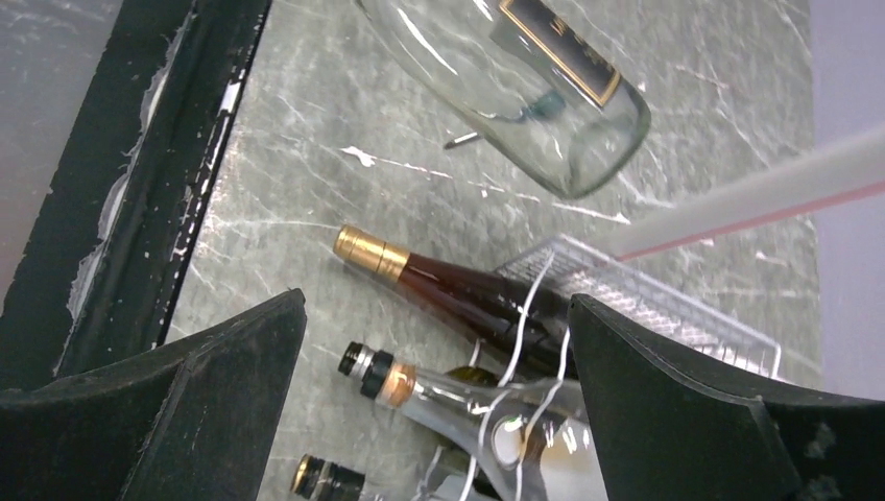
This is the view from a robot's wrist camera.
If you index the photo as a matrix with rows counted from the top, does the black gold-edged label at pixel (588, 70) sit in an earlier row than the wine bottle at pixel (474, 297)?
yes
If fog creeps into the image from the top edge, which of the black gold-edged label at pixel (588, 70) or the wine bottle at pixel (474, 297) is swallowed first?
the black gold-edged label
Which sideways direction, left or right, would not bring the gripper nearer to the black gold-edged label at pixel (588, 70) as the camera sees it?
left
